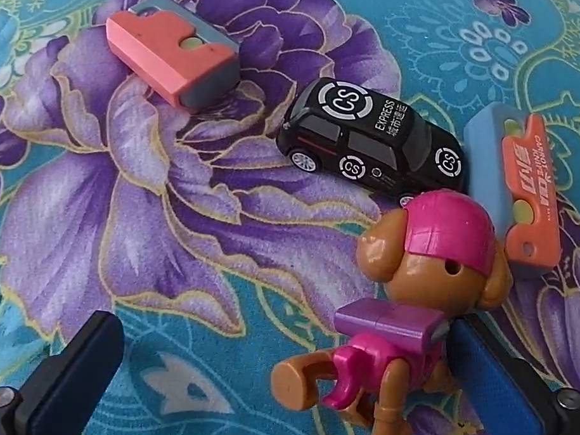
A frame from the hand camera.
- Identify the smaller object in real life: the pink helmet seen at x=449, y=227 or the black toy car seen at x=347, y=129.
- The pink helmet.
- Considering only the image's vertical axis, to reach the black toy car seen at x=347, y=129, which way does the pink helmet seen at x=449, y=227 need to move?
- Up.
- For the black toy car seen at x=347, y=129, the stationary target, which direction must the pink helmet seen at x=449, y=227 be moved horizontally in the image?
- Left.
